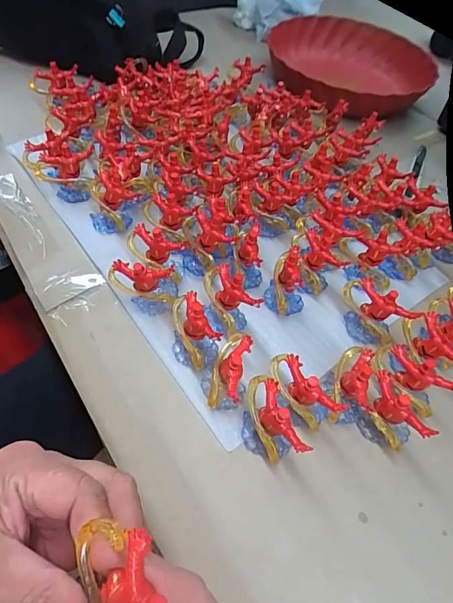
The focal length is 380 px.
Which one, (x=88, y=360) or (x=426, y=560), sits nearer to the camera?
(x=426, y=560)

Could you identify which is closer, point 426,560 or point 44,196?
point 426,560

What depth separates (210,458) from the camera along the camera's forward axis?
0.262 m

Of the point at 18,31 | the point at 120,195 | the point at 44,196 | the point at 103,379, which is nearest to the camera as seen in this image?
the point at 103,379

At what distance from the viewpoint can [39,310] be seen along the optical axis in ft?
1.055

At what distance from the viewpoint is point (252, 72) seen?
51.5 cm

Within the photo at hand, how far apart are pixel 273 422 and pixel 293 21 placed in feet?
2.152

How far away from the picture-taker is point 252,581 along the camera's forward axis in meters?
0.226

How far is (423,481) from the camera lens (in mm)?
267

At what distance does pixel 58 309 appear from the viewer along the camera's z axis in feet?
1.051

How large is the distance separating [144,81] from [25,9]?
199 millimetres

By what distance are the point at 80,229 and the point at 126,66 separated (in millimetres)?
231

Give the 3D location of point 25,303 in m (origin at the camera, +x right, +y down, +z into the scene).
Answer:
(-0.398, 0.003, 0.761)

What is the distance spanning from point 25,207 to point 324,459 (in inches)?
13.80

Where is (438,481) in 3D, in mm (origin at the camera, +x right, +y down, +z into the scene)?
(148, 126, 269)

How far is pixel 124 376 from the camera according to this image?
0.293m

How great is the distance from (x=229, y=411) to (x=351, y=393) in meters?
0.087

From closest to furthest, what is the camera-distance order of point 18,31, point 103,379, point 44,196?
point 103,379
point 44,196
point 18,31

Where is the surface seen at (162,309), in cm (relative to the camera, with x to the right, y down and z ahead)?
(-5.3, 0.7, 31.6)

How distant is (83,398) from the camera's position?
0.285 metres

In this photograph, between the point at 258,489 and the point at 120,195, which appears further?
the point at 120,195

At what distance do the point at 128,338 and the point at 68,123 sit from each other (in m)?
0.254

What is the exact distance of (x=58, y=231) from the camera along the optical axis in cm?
36.1
